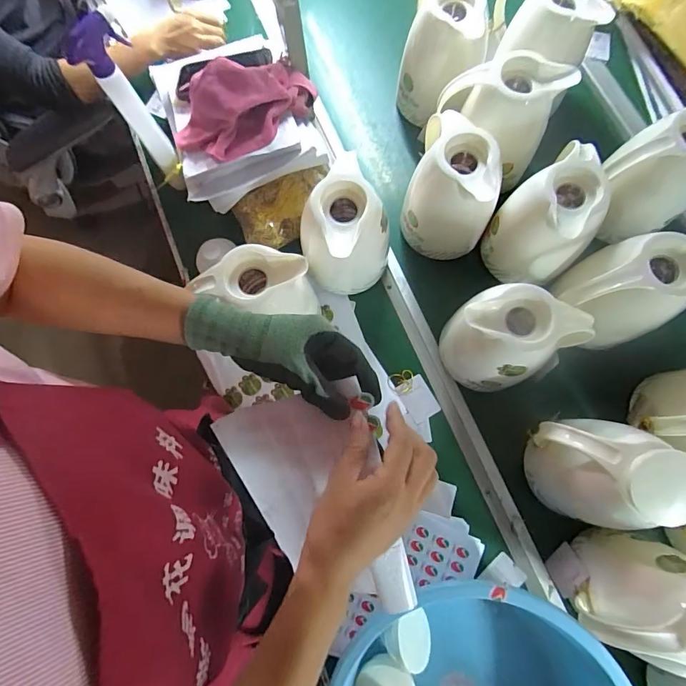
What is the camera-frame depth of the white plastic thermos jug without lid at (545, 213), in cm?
63.6
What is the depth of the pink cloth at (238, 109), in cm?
64.0
